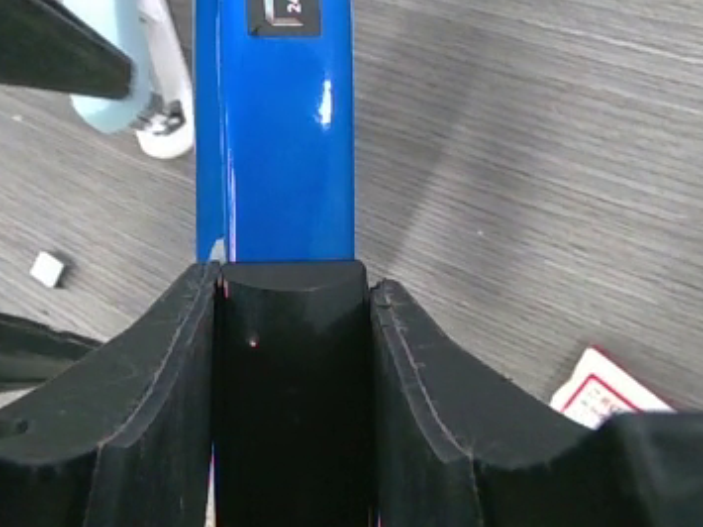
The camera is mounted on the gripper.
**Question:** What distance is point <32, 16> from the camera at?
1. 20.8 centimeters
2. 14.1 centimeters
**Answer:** 1

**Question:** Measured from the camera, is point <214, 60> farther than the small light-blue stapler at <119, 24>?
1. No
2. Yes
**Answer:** 1

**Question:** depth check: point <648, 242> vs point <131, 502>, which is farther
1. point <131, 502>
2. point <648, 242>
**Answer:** 2

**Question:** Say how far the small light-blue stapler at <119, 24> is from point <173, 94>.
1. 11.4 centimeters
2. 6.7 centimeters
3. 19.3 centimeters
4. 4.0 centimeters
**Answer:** 4

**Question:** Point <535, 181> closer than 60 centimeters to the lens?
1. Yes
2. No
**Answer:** 1

